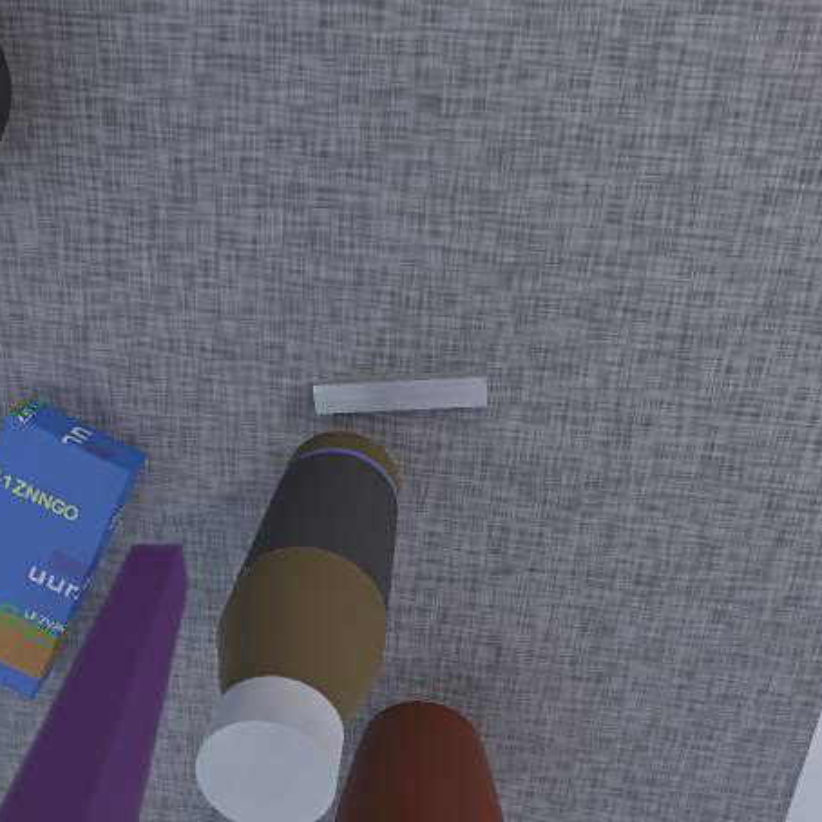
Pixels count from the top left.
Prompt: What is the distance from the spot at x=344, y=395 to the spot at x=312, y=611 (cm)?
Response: 9.7 cm.

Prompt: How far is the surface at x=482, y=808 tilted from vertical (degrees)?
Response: 4°.

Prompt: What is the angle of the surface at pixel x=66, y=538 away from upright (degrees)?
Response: 90°.

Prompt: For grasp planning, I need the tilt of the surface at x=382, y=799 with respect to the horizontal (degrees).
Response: 87°.

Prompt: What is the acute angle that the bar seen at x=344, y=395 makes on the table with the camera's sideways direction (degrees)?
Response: 4°.

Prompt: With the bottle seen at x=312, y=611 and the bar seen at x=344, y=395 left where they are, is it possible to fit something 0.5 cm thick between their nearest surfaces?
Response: Yes.

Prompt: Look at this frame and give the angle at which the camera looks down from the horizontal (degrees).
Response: 69°.

